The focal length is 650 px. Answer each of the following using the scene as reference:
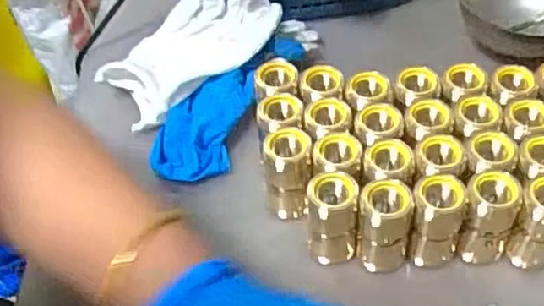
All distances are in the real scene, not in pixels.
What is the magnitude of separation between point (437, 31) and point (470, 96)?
0.477 feet

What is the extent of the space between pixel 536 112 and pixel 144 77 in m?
0.279

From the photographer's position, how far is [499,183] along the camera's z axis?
38.8 cm

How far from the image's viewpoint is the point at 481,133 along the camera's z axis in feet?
1.369

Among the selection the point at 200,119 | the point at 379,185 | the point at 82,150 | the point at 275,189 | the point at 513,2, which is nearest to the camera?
the point at 82,150

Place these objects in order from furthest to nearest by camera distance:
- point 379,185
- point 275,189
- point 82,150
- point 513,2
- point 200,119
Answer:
point 513,2 > point 200,119 > point 275,189 > point 379,185 > point 82,150

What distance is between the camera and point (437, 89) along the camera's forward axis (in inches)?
17.15

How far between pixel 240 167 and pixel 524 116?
200 mm

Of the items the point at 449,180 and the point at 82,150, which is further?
the point at 449,180

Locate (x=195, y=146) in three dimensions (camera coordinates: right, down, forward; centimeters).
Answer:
(-5.5, -0.4, 46.3)

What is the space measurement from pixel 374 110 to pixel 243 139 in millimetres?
95

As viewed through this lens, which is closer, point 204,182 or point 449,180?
point 449,180

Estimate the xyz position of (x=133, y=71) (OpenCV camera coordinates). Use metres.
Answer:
(-0.102, -0.059, 0.477)

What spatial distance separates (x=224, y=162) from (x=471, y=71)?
0.186 metres

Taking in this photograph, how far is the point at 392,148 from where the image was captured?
402 millimetres

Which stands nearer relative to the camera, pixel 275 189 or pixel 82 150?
pixel 82 150

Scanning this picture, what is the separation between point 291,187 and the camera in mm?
418

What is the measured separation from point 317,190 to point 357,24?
0.777ft

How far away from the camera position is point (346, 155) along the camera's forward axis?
408 mm

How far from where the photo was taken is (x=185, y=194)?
0.453 meters

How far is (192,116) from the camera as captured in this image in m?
0.470

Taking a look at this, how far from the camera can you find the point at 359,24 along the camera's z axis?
22.68 inches

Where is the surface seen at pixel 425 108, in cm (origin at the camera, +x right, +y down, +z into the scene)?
(10.3, -3.0, 43.2)
